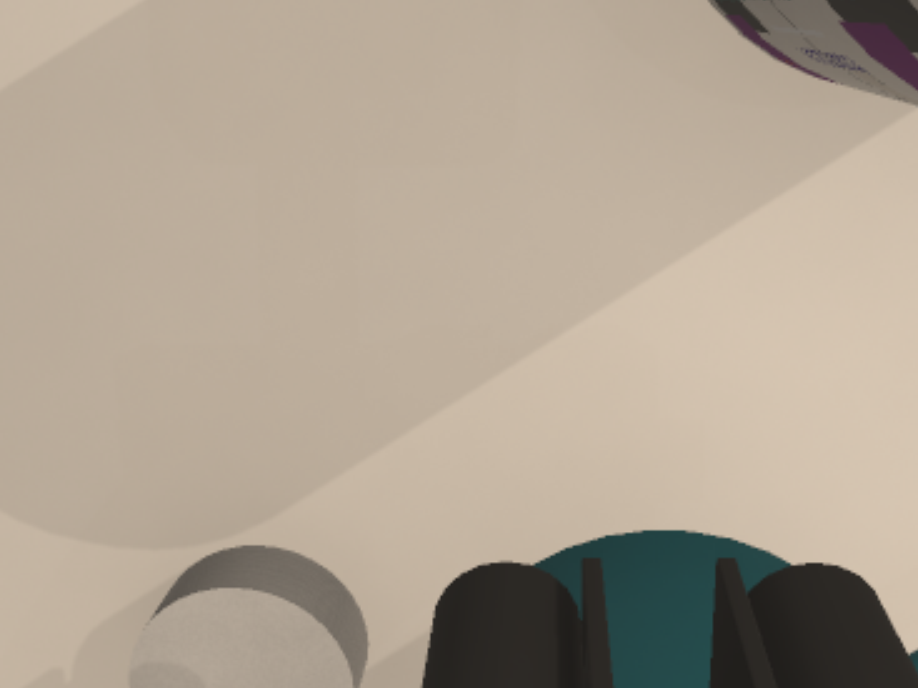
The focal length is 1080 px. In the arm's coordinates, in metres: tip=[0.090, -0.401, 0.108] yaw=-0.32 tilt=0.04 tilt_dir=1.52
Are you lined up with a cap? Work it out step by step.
Cap: pixel (251, 661)
Where the gripper would land: (608, 357)
Offset right in the image ~ -0.062 m
Offset up in the image ~ -0.051 m
Image right, in the arm's axes = (cos(yaw), sin(yaw)) = (cos(-0.32), sin(-0.32)) = (0.949, -0.315)
Image up, in the arm's axes = (-sin(yaw), cos(yaw)) = (0.315, 0.949)
Move = offset right * image right + offset up * image up = -0.062 * (0.949, -0.315) + (-0.051) * (0.315, 0.949) = (-0.075, -0.029) m
Target = tip + move = (0.090, -0.401) + (-0.075, -0.029) = (0.015, -0.430) m
Length of the move = sqrt((-0.075)**2 + (-0.029)**2) = 0.080 m
Lined up (within 0.02 m)? 0.080 >= 0.02, so no
